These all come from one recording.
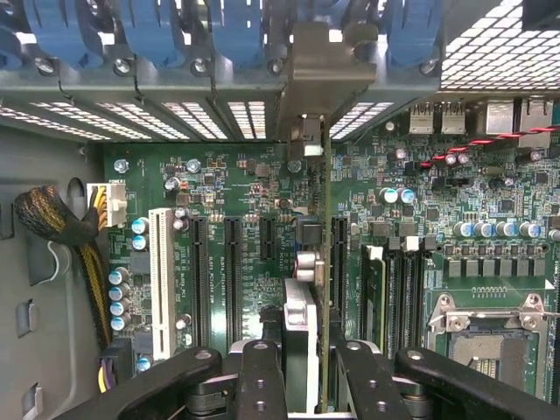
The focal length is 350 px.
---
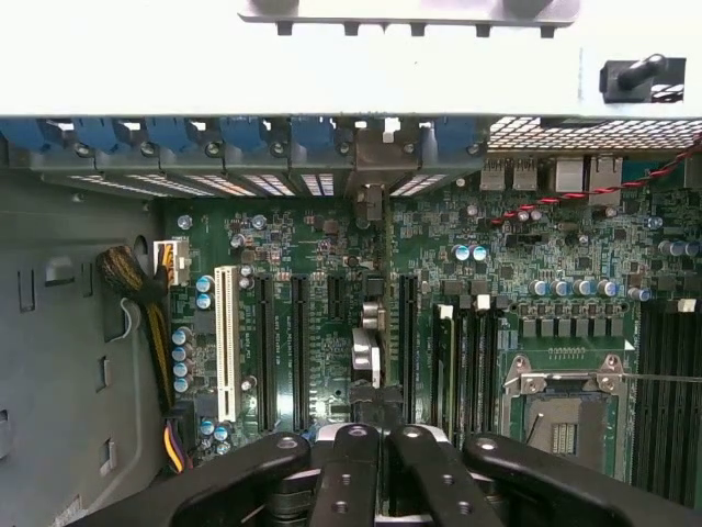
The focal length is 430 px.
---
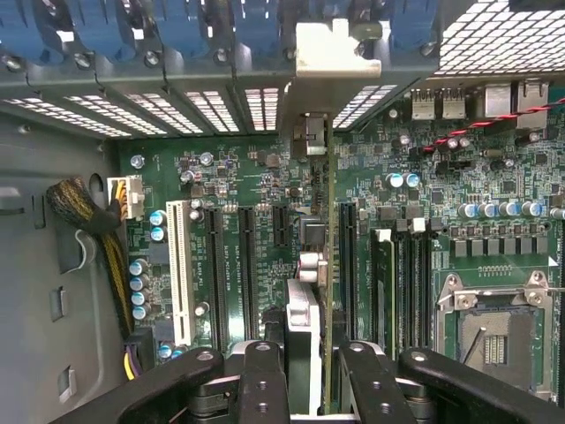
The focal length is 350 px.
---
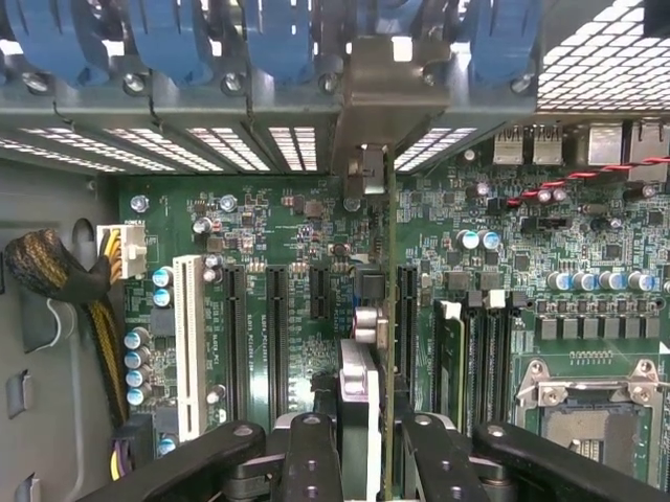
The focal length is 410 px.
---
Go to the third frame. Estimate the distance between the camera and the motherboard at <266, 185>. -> 8.4 inches.
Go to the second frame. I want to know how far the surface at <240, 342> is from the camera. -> 9.8 inches.
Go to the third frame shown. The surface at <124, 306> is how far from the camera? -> 8.2 inches.
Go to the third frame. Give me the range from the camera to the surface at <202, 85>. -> 4.3 inches.
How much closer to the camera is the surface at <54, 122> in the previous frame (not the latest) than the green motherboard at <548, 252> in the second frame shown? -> 4.3 inches.
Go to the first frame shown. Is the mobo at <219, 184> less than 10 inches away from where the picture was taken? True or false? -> True.
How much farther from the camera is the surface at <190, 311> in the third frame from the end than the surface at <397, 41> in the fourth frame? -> 6.5 inches.
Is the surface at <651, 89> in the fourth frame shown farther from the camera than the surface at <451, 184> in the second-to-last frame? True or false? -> False.
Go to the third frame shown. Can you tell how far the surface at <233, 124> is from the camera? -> 6.9 inches.
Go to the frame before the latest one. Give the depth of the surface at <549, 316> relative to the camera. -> 8.8 inches.
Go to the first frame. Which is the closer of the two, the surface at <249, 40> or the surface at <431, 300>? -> The surface at <249, 40>.
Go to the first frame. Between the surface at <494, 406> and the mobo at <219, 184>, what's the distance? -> 6.4 inches.
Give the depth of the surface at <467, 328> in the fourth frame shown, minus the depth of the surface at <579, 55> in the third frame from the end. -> 4.1 inches.
